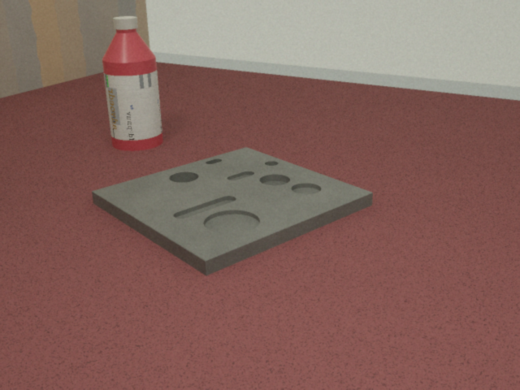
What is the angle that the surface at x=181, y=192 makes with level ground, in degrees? 0
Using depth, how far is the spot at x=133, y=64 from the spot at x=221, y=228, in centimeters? 31.1
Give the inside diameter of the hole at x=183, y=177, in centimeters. 3.3
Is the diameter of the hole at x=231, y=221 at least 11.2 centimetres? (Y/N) N
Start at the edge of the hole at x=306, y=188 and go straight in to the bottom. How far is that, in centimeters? 0.5
